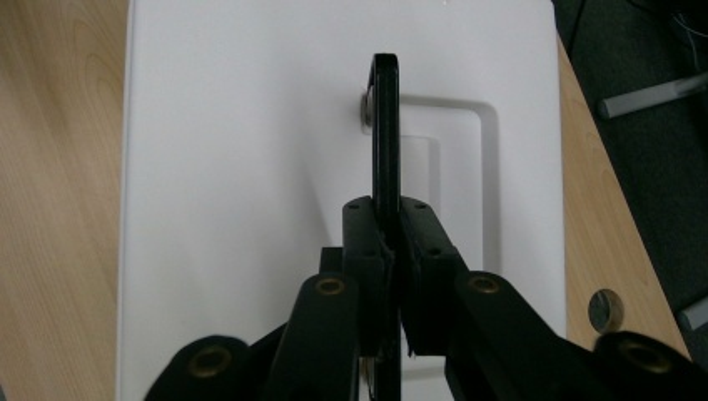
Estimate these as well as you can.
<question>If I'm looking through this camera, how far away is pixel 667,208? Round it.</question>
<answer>127 cm</answer>
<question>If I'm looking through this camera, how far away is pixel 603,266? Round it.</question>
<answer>40 cm</answer>
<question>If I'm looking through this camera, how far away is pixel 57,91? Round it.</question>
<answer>29 cm</answer>
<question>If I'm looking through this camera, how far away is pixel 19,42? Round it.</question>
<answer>29 cm</answer>
